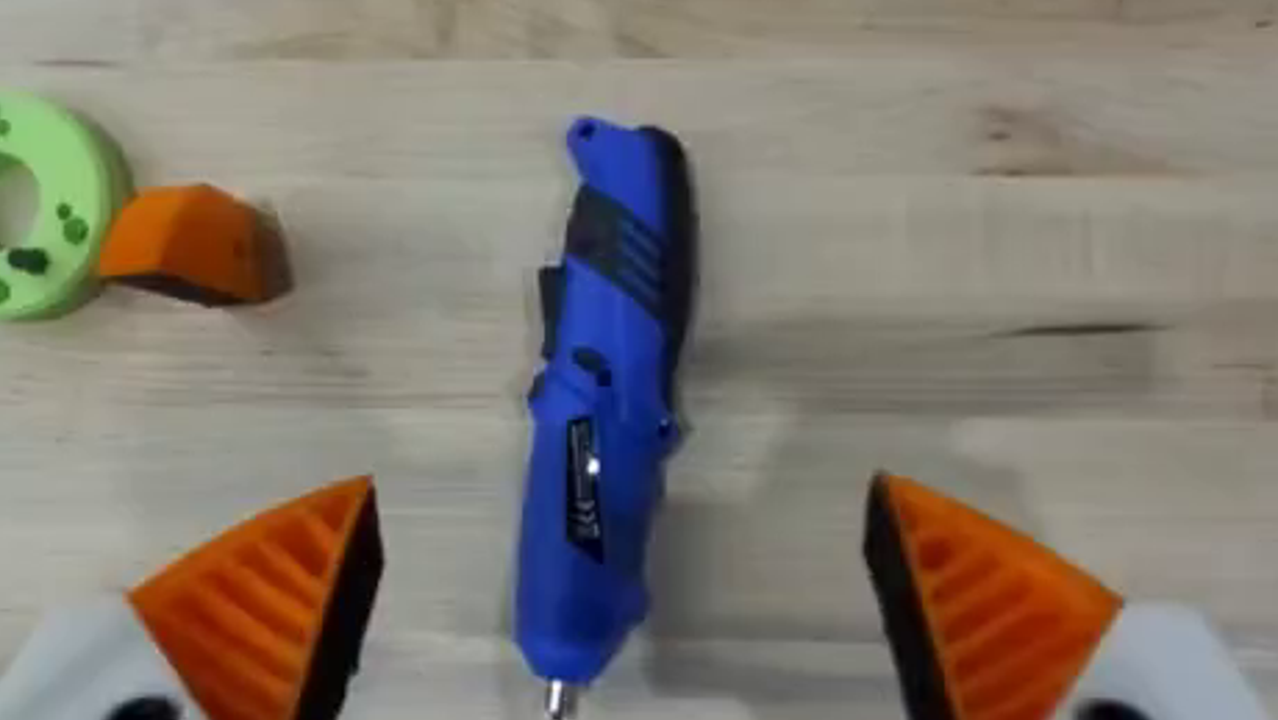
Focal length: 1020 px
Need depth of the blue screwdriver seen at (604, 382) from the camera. That's 35.6 cm.
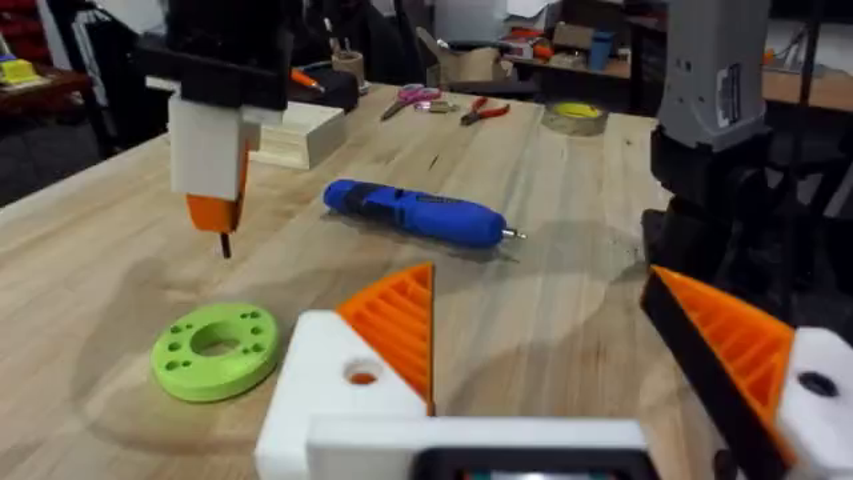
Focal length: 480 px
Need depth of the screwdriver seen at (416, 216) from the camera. That's 50.1 cm.
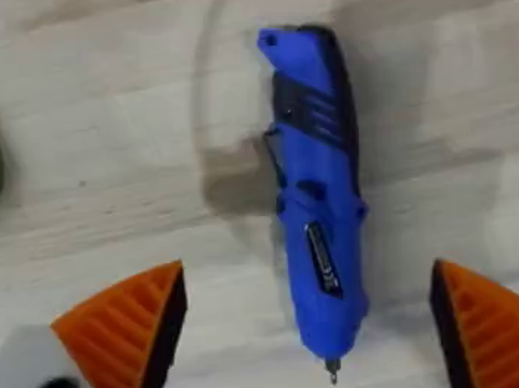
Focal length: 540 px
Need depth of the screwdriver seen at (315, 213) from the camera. That's 31.0 cm.
